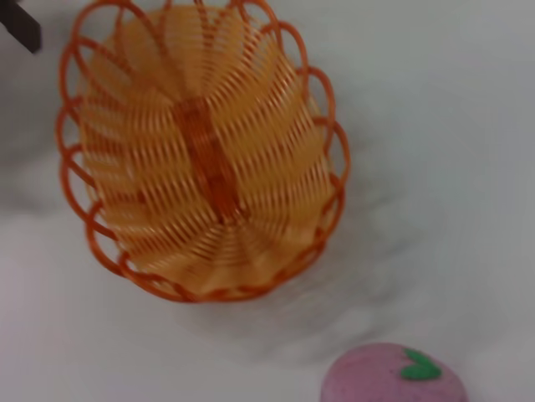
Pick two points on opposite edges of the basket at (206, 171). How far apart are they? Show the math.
Actual span: about 13.8 cm
Edges: (60, 151), (349, 151)
Apparent span = 349 - 60 = 289 px
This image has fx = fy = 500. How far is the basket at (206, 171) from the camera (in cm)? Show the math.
Distance from the camera = focal length * actual span / apparent span = 500 * 13.8 / 289 = 23.9 cm
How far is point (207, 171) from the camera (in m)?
0.257
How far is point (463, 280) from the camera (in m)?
0.235
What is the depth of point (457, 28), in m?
0.295
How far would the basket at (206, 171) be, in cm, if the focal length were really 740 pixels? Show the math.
Distance from the camera = focal length * actual span / apparent span = 740 * 13.8 / 289 = 35.3 cm
